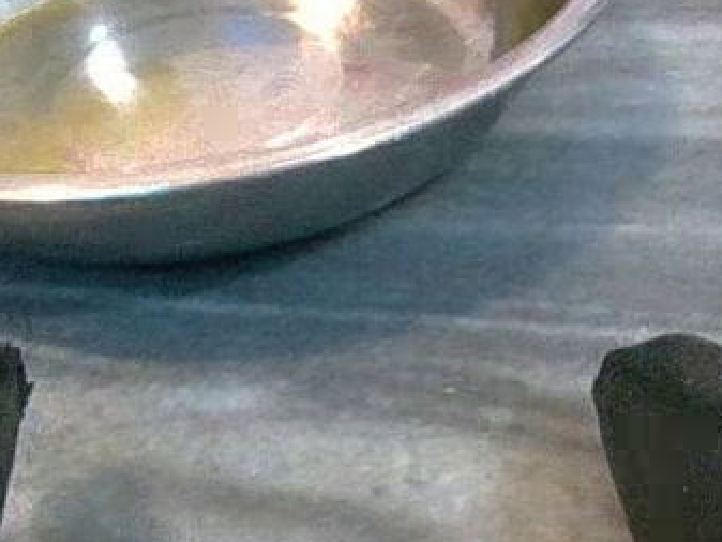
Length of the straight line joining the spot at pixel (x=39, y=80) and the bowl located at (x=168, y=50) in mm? 30 mm
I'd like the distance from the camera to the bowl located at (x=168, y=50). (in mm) 200 mm
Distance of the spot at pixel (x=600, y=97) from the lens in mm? 170 mm
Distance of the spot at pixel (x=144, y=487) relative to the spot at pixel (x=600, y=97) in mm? 111 mm
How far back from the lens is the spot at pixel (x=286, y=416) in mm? 118 mm
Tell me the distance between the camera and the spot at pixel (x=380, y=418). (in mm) 116 mm
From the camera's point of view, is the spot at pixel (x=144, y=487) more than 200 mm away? no
